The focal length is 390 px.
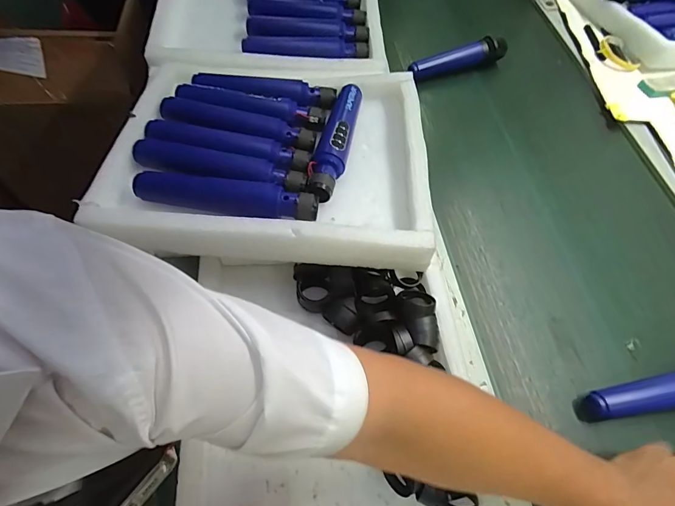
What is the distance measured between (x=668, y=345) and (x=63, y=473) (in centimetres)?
63.6

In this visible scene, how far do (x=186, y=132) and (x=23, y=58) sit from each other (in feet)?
1.977

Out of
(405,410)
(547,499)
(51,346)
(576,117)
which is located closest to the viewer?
(51,346)

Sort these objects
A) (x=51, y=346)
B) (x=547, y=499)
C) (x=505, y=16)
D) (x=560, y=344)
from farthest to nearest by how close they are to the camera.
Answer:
(x=505, y=16) → (x=560, y=344) → (x=547, y=499) → (x=51, y=346)

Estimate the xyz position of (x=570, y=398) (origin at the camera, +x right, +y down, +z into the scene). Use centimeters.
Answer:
(27.5, 17.2, 46.2)

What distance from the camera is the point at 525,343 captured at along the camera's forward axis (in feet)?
1.610

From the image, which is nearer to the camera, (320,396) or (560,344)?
(320,396)

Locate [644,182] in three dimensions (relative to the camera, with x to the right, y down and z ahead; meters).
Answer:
(0.487, -0.112, 0.619)

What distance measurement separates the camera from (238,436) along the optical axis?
22.7cm

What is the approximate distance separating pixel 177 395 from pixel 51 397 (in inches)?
2.17

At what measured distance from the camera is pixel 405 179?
1.453ft

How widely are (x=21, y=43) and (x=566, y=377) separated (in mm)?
1080

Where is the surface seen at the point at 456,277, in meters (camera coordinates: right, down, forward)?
(0.162, 0.034, 0.534)

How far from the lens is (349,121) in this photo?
483 millimetres

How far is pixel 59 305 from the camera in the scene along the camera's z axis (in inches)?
6.56

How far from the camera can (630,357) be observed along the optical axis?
492 mm

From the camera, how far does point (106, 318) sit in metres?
0.175

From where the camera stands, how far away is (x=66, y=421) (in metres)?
0.171

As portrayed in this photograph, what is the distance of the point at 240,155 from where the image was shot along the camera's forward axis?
434 mm

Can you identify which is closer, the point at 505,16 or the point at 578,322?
the point at 578,322

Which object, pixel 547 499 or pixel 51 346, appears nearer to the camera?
pixel 51 346

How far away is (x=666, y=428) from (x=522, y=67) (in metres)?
0.628

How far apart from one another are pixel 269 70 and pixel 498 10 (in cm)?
70.6
